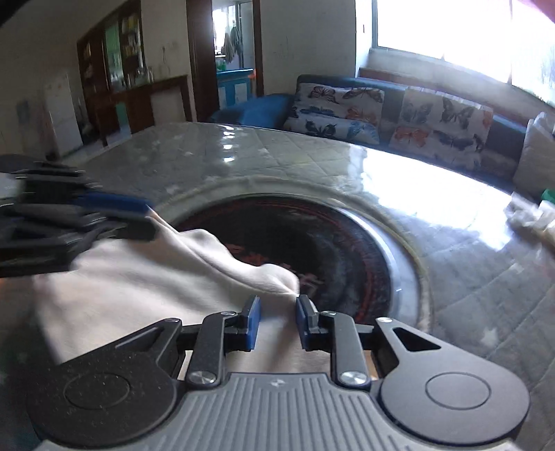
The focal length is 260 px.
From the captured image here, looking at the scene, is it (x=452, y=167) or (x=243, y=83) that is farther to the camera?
(x=243, y=83)

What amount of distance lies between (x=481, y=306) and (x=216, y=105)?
295.3cm

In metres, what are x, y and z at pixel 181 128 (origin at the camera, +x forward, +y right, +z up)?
(0.598, -0.250, 0.292)

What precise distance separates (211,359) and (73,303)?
0.14 meters

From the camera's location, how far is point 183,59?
2.06m

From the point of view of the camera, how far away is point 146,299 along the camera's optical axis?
153 mm

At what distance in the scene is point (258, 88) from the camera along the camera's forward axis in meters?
1.95

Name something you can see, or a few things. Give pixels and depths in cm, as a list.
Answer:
- garment (139, 278): 16.4 cm

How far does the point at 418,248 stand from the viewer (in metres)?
0.23

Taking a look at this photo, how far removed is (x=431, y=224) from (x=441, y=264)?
0.07 m

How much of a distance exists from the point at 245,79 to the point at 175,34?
131.6cm

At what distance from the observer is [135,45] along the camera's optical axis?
7.459 ft

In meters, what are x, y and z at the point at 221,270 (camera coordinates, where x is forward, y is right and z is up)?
(0.171, -0.038, -0.021)

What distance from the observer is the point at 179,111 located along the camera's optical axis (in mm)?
2466

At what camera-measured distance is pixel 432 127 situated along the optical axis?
49.24 inches

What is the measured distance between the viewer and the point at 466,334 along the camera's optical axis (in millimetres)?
148

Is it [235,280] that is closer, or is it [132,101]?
[235,280]

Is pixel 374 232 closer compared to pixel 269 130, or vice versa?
pixel 374 232
